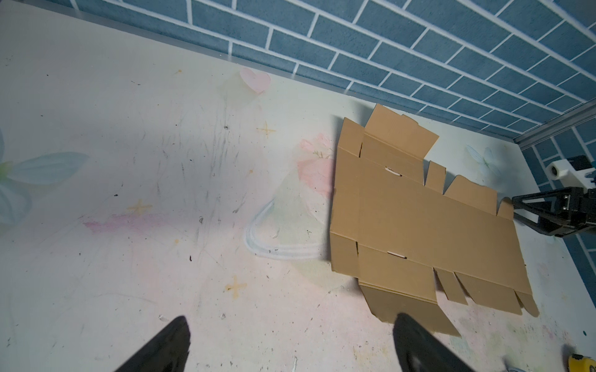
Is the gripper going to be short of the cardboard near x=406, y=231 even after moving 37 centimeters in the direction it points? Return a boolean.
Answer: false
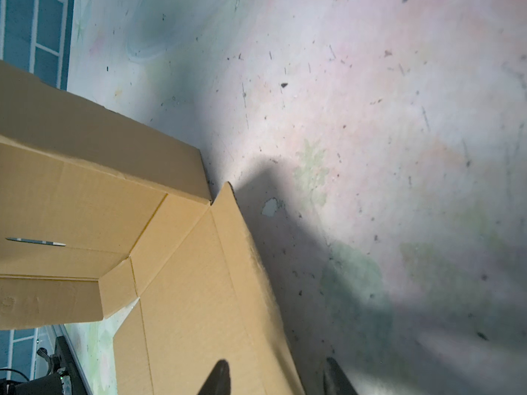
Is the gripper going to be short of the box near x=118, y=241 even after moving 30 centimeters in the direction it points? Return a boolean.
Answer: false
